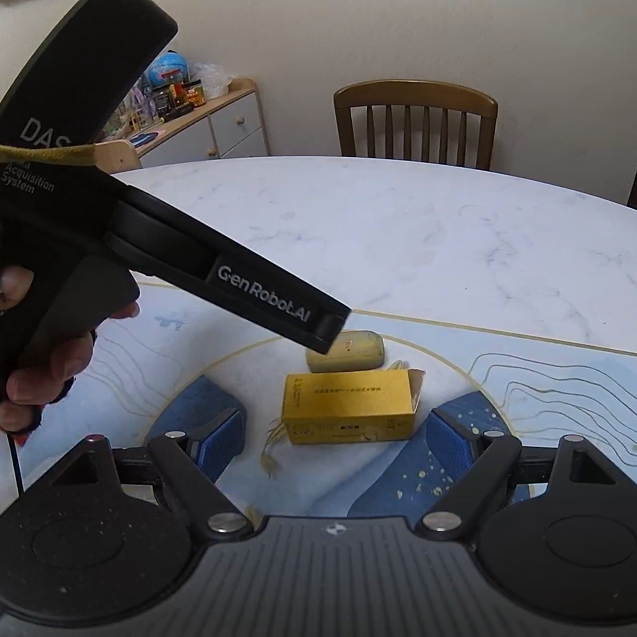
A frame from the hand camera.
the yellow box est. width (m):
0.040
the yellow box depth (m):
0.186
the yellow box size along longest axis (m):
0.071
